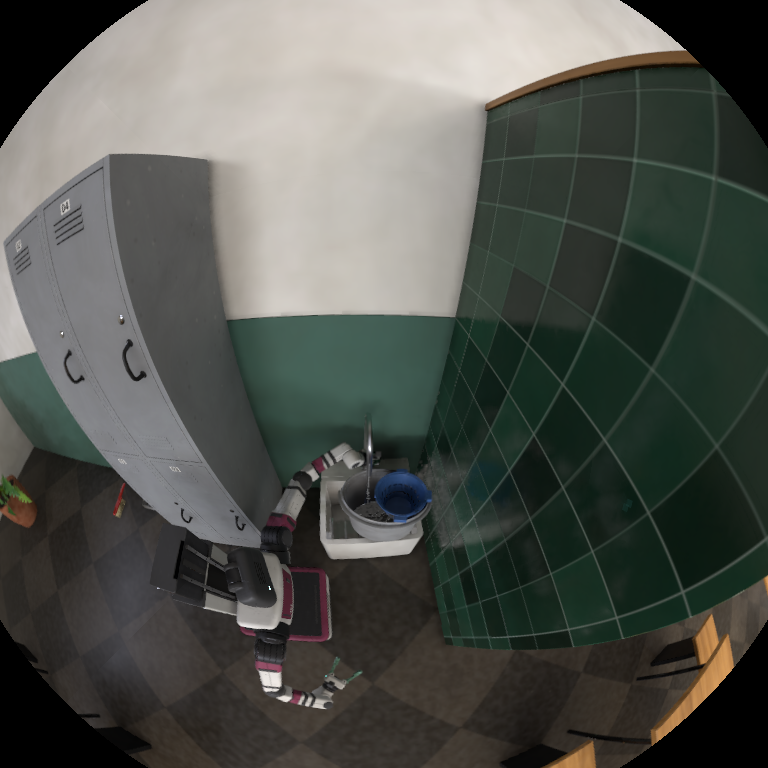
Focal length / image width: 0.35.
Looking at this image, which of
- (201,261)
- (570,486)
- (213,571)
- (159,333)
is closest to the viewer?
(570,486)

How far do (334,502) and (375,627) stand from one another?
0.800 metres

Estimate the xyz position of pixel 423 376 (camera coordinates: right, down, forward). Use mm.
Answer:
(172, -33, 1176)

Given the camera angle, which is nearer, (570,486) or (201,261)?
(570,486)

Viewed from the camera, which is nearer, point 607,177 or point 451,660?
point 607,177

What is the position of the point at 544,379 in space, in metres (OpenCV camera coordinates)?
(0.350, -0.010, 0.521)

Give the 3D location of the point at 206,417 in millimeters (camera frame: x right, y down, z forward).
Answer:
(-566, 107, 734)

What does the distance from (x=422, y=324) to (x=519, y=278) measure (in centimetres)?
47.1

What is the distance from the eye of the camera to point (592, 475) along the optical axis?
1.206ft

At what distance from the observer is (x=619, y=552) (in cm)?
26.5

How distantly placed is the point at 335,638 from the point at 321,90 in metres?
2.225

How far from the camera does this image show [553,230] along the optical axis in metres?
0.429

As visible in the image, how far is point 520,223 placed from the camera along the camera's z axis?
1.757 feet

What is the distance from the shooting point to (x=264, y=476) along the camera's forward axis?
128.8 cm

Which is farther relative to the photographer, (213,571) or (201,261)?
(201,261)

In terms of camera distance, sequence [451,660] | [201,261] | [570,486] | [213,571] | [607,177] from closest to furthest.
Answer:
[607,177], [570,486], [213,571], [201,261], [451,660]

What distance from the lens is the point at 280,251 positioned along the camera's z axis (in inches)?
30.64

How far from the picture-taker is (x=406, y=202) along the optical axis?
0.727 metres

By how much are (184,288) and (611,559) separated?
1137 mm

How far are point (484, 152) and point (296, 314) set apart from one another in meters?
0.873

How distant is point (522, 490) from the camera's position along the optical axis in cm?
58.3

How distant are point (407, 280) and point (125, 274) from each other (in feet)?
2.753

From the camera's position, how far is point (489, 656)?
84.2 cm
